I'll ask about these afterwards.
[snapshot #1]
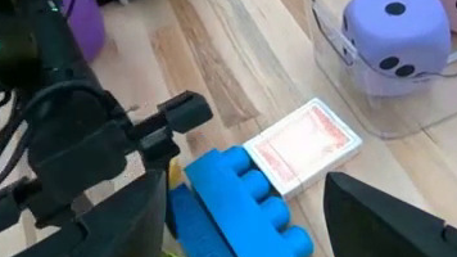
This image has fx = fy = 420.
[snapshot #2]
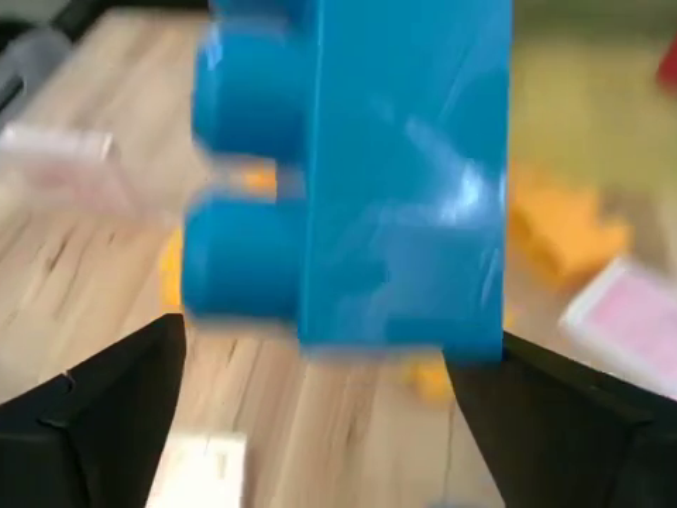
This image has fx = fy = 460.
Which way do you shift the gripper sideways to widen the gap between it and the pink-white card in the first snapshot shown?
left
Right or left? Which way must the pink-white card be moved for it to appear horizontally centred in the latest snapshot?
left
